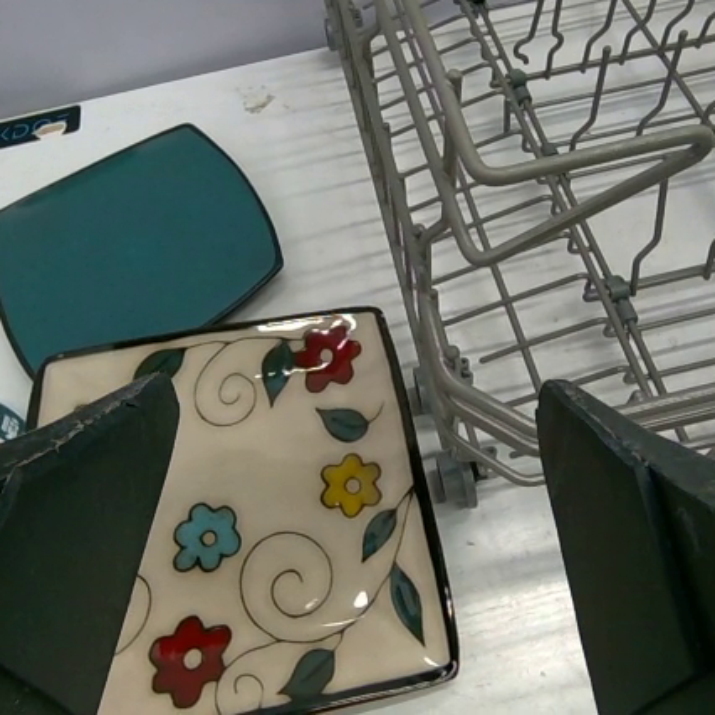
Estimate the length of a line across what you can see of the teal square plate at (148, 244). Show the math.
Physical size ~ 18.5 cm
Opposite edges: (0, 313), (256, 195)
Size in pixels = sqrt((256 - 0)**2 + (313 - 195)**2) = 282 px
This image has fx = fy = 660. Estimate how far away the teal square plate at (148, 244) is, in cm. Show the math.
Distance = focal length * physical size / size in pixels = 660 * 18.5 / 282 = 43.3 cm
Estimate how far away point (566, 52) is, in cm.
51.6
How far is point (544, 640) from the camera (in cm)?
31.1
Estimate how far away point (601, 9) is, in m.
0.540
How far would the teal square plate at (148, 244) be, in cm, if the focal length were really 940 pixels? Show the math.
Distance = focal length * physical size / size in pixels = 940 * 18.5 / 282 = 61.7 cm
